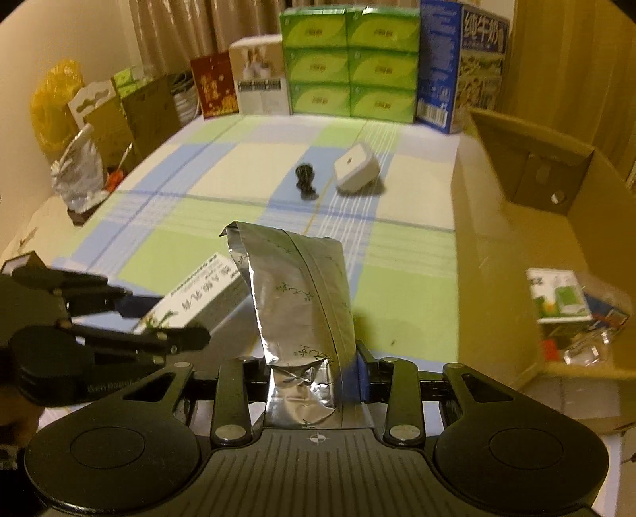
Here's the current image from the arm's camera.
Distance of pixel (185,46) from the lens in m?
roughly 1.227 m

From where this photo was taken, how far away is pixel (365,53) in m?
roughly 0.437 m

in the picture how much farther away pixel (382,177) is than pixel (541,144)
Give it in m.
roughly 0.136 m

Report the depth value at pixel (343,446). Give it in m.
roughly 0.054 m

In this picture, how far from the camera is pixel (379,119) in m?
roughly 0.543 m

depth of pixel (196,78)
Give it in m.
roughly 0.537 m

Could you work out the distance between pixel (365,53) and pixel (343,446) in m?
roughly 0.593 m

